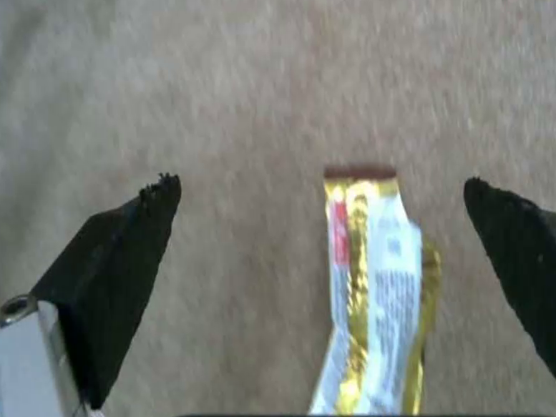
Please compare the carpet at 272,60 and the snack wrapper at 377,289 and say which is nearer to the camera. Answer: The snack wrapper.
Tell me how far into the scene pixel 366,98 sits, measured from the camera. [millimeters] Answer: 298 millimeters.
I wonder if pixel 65,22 is further away from the camera than pixel 321,378. Answer: Yes.
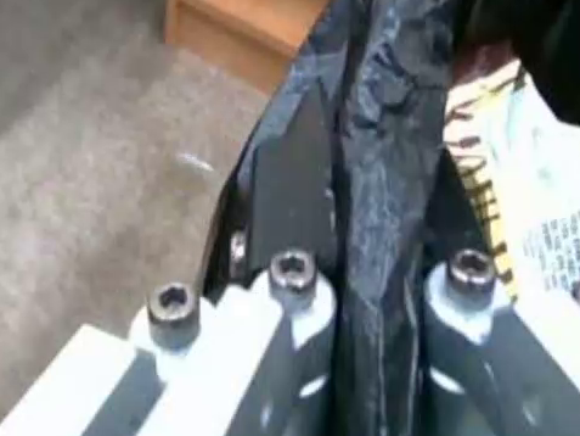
Please compare pixel 314,212 and pixel 27,201 and say which is nearer to the camera. Answer: Pixel 314,212.
Tell me how far into the scene pixel 43,77 sits, measured from the camera. [millimeters] Answer: 663 millimeters.
I wonder if pixel 349,297 is further away from the camera than pixel 16,359. Answer: No.
